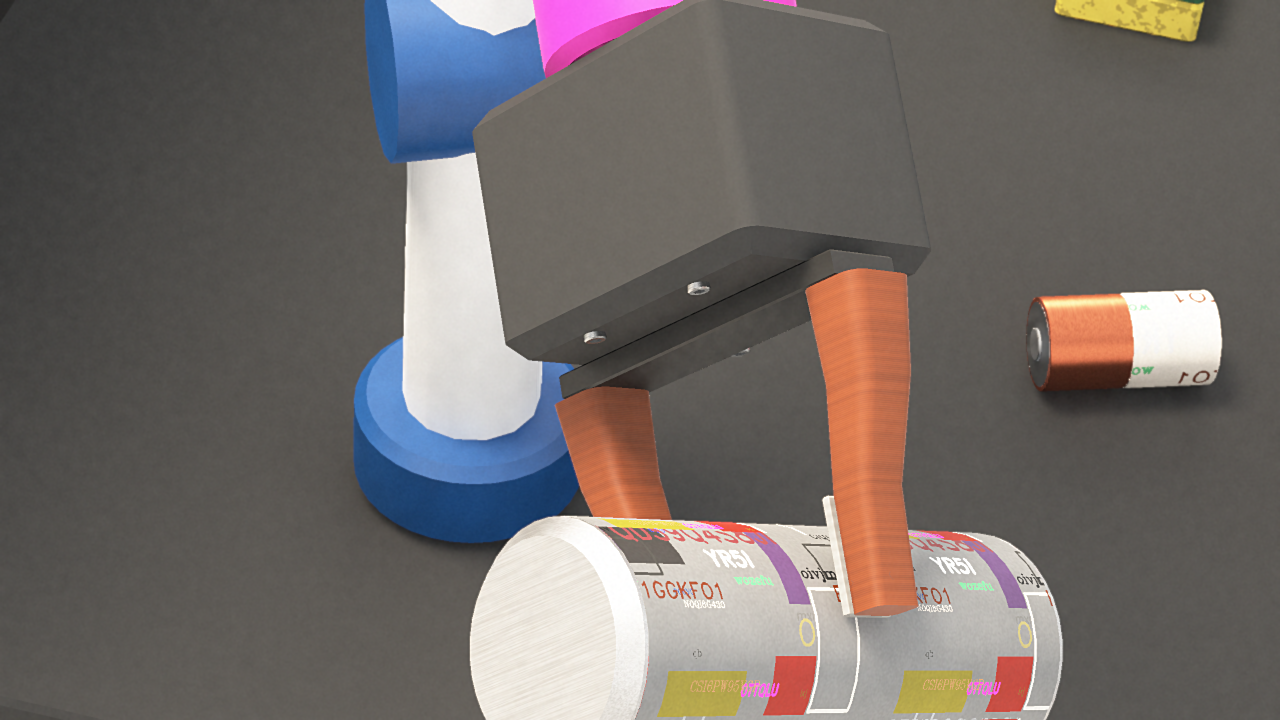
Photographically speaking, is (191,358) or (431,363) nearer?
(431,363)

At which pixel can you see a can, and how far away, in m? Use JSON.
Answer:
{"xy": [754, 628], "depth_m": 0.643}

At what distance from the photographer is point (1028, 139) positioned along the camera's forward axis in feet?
4.00

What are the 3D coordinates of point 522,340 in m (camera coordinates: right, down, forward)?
(-0.026, -0.004, 0.708)

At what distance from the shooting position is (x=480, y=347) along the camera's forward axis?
3.283 feet

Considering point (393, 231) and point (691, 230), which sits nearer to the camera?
point (691, 230)

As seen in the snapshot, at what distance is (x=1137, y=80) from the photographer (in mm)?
1252

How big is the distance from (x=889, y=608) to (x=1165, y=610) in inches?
15.80

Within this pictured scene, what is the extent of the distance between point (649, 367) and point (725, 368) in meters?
0.40

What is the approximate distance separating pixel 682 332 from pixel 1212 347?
444 mm

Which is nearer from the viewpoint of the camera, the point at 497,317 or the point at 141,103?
the point at 497,317

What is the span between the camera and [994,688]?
69.2 cm

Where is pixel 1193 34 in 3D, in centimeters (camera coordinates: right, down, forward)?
(22.0, -13.0, 126.8)

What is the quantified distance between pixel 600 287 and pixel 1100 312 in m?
0.44

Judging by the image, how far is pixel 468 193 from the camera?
95.8cm

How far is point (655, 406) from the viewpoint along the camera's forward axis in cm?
109.6

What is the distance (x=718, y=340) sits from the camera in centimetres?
69.9

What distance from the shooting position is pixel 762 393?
110.4cm
